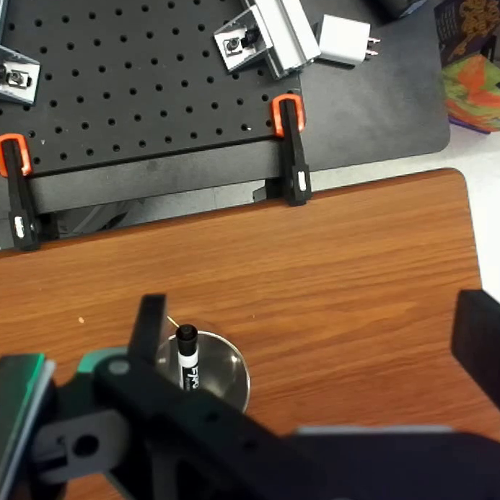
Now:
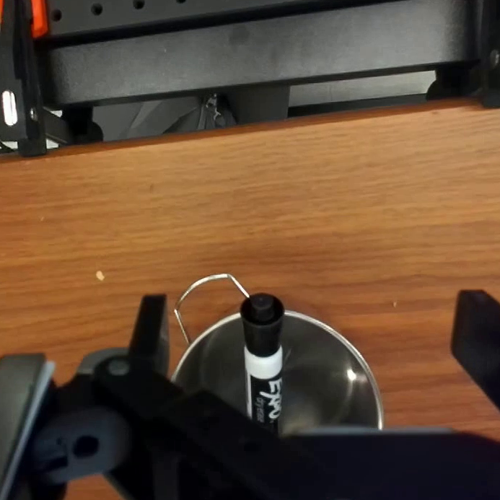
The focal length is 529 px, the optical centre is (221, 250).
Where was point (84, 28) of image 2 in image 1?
[55, 168]
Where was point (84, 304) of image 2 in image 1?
[72, 338]
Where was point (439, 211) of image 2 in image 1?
[272, 263]
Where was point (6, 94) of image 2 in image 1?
[17, 218]
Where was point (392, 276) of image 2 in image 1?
[251, 301]
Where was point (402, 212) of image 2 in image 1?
[253, 265]
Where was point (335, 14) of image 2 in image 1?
[207, 154]
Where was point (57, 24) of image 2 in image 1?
[37, 166]
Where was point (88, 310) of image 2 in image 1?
[75, 341]
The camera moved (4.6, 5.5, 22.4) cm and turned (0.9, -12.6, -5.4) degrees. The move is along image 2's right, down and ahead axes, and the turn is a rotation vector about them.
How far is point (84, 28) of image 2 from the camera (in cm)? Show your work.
Match in image 1: (55, 168)
Lens distortion: small
Without the rotation = (55, 168) rotated by (-0.9, 12.6, 5.4) degrees = (184, 170)
Parallax in y = 170 - 28 = 142 px
Pixels from centre = 170 - 250 = -80 px
Depth = (focal length × move down - pixels from centre × move ahead) / parallax = (529 × 5.5 - (-80) × 22.4) / 142 = (2909.5 - (-1792)) / 142 = 4701.5 / 142 = 33.1 cm
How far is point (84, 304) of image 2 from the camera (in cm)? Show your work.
Match in image 1: (72, 338)
Lens distortion: small
Without the rotation = (72, 338) rotated by (-0.9, 12.6, 5.4) degrees = (184, 335)
Parallax in x = 184 - 84 = 100 px
Pixels from centre = 184 - 221 = -37 px
Depth = (focal length × move right - pixels from centre × move ahead) / parallax = (529 × 4.6 - (-37) × 22.4) / 100 = (2433.4 - (-828.8)) / 100 = 3262.2 / 100 = 32.6 cm
